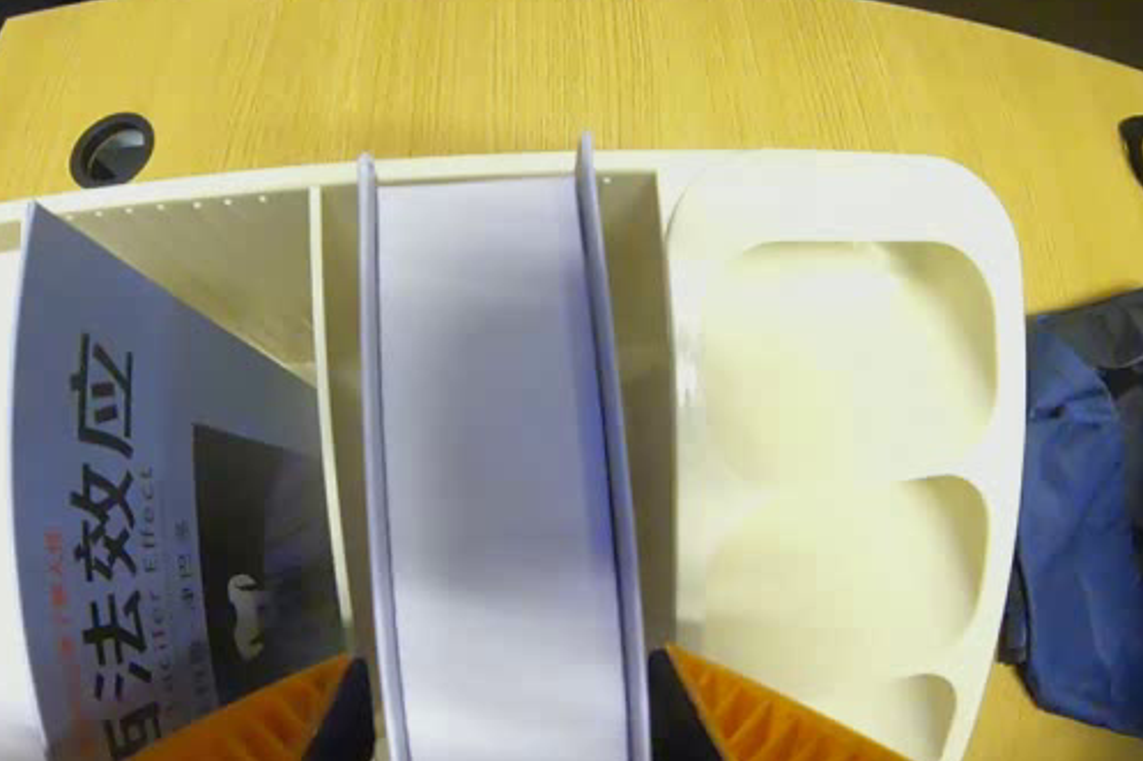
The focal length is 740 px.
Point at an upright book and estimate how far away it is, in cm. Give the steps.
Position in the image: (504, 559)
Opposite edges: (371, 595), (637, 584)
Apparent span = √((637 − 371)² + (595 − 584)²) = 266 px
Physical span ≈ 4.4 cm
Depth = focal length × physical span / apparent span = 740 × 4.4 / 266 = 12.2 cm
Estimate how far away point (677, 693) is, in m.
0.12
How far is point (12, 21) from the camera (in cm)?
40.7
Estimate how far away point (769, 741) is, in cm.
10.3
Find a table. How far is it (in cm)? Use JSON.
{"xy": [477, 54], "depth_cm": 39.2}
